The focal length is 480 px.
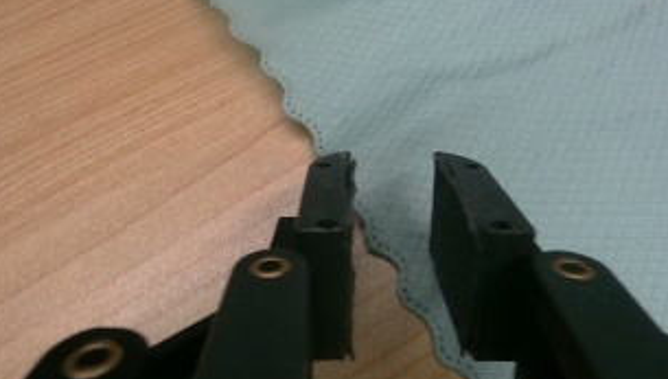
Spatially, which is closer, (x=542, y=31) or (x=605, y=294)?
(x=605, y=294)

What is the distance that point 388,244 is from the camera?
10.0cm

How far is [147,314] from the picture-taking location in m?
0.11

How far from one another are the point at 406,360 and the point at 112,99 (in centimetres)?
10.3

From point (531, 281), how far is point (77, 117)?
121 mm

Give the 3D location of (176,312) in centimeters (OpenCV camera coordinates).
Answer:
(-3.5, 2.7, 10.7)

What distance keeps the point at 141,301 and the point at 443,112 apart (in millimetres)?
87

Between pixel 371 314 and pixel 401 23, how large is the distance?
0.09m

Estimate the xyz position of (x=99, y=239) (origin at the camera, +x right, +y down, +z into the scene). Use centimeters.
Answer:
(-5.6, 1.2, 11.5)

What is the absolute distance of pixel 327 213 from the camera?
7.7 centimetres

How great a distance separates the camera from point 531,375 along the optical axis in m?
0.07

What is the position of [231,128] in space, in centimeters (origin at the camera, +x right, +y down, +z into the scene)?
(-2.8, -1.7, 12.8)

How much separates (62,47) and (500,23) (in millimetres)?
132

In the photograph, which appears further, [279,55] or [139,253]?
[279,55]

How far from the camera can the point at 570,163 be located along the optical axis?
0.12 metres

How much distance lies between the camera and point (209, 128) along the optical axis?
12.8 centimetres

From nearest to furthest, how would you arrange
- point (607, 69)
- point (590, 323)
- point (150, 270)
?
1. point (590, 323)
2. point (150, 270)
3. point (607, 69)

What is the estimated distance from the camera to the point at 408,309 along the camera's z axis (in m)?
0.11

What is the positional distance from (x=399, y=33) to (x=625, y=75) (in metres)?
0.07

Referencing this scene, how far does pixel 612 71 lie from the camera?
0.13 meters

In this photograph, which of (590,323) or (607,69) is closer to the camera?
(590,323)

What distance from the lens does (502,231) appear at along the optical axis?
0.234 ft

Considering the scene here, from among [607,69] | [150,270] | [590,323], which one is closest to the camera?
[590,323]
